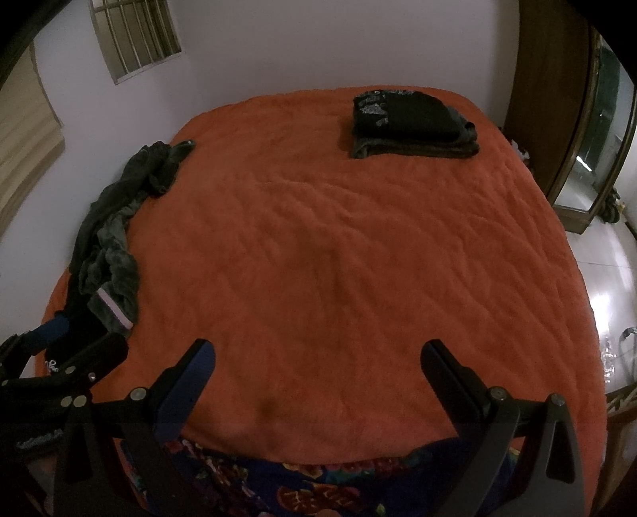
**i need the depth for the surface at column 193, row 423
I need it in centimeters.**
27.3 centimeters

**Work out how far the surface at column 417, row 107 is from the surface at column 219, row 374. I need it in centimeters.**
77.0 centimeters

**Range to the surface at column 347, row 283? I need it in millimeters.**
379 millimeters

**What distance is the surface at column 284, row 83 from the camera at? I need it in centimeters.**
97.3 centimeters

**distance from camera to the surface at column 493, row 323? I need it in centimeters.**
30.8 centimeters

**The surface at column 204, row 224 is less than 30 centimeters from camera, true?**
no

